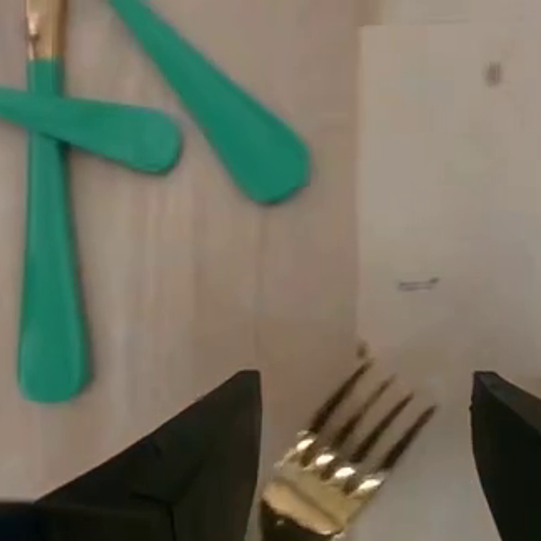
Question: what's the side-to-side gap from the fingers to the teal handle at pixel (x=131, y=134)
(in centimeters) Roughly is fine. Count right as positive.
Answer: -6

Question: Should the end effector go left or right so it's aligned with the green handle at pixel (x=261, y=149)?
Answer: left

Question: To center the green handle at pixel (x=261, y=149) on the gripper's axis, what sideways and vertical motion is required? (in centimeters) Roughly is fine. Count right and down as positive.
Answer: (-3, -4)

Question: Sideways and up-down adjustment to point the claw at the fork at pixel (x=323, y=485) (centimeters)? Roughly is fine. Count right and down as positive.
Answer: (-1, 4)

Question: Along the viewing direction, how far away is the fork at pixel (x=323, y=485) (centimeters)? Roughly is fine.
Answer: 15

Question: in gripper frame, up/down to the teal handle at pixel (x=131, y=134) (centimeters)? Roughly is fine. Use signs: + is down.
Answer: -5

